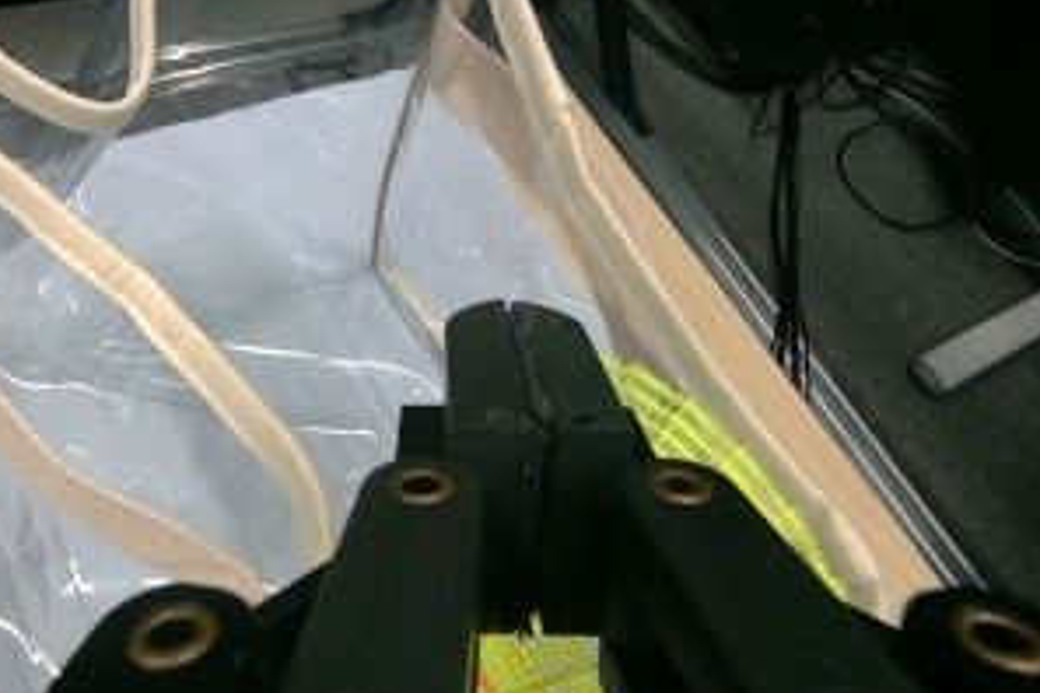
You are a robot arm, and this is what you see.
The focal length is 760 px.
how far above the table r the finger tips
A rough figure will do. The tips are 23cm up.
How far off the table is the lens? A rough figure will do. It's 33cm up.
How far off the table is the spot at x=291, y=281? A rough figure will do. Its height is 0cm.
